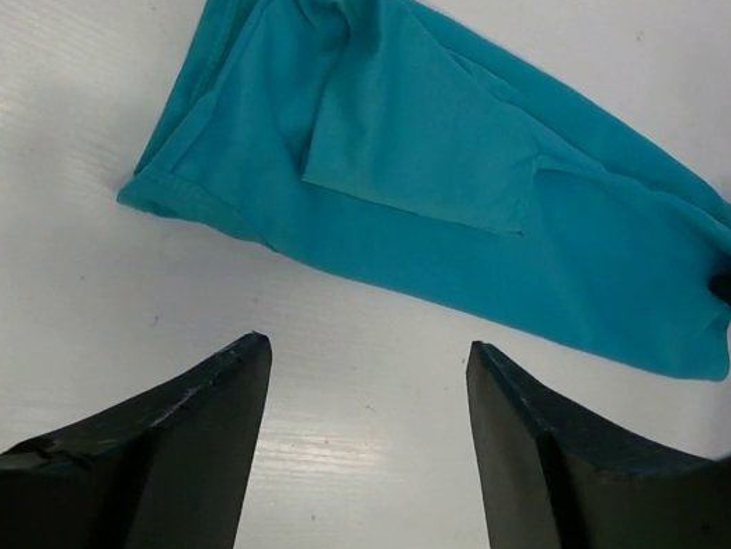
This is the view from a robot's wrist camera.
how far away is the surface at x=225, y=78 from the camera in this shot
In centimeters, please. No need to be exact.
23 centimeters
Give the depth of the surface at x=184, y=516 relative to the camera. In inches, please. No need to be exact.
4 inches
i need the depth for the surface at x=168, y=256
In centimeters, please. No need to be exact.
27 centimeters
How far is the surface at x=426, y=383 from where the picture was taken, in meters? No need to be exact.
0.37 meters
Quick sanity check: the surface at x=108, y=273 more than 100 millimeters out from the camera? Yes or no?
Yes
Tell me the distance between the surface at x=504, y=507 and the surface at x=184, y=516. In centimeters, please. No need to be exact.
6 centimeters
